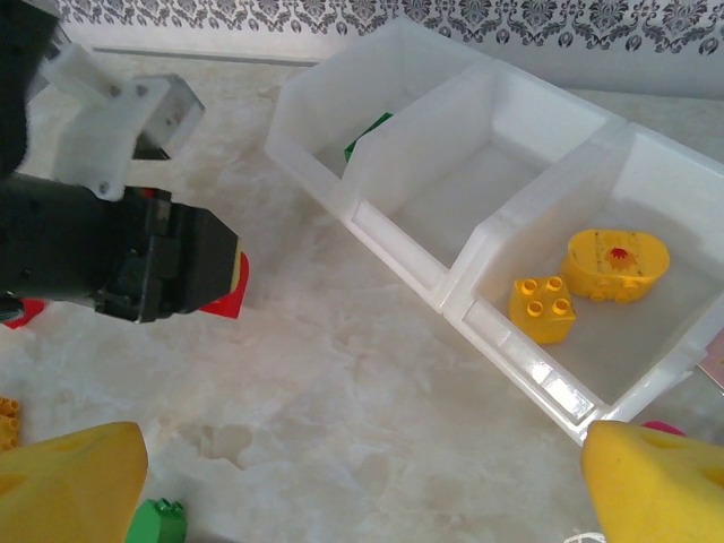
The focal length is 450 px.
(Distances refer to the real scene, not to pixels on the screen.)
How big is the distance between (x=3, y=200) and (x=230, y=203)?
27.1 cm

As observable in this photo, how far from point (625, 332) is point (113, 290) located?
1.038 feet

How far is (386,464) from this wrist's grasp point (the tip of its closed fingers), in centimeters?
21.0

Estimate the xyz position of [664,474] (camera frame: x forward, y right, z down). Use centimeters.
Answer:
(7.1, 4.9, 3.2)

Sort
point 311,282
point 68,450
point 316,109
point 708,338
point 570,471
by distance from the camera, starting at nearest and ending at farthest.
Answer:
point 68,450, point 708,338, point 570,471, point 311,282, point 316,109

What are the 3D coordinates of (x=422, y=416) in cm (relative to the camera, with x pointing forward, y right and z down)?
(29.8, 4.0, 9.4)

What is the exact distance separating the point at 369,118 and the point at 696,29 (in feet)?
0.98

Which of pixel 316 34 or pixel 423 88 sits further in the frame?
pixel 316 34

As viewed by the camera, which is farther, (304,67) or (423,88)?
(304,67)

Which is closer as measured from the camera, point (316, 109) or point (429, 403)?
point (429, 403)

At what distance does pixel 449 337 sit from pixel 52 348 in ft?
1.09

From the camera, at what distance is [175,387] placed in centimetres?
33.9

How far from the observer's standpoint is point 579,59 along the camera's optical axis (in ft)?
1.43

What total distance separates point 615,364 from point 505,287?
0.09 meters

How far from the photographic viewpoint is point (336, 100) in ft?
1.41

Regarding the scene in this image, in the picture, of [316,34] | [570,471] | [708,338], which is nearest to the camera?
[708,338]

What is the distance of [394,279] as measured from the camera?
360 mm

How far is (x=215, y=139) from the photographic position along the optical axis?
1.630 feet

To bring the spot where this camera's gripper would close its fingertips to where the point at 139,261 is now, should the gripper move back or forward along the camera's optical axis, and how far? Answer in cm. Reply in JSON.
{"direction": "forward", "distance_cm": 11.8}

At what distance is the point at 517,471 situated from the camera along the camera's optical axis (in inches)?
10.66

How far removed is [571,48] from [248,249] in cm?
36.8

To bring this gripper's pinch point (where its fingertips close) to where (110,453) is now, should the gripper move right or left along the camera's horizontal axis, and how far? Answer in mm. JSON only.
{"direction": "left", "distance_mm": 47}

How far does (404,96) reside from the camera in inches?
18.63

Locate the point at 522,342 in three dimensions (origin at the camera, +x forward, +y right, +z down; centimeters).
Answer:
(26.7, 9.6, 4.0)

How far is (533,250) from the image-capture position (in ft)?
1.01

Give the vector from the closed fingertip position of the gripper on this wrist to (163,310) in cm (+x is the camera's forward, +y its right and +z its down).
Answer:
(14.1, -10.6, -1.7)

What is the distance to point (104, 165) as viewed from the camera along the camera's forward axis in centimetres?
21.5
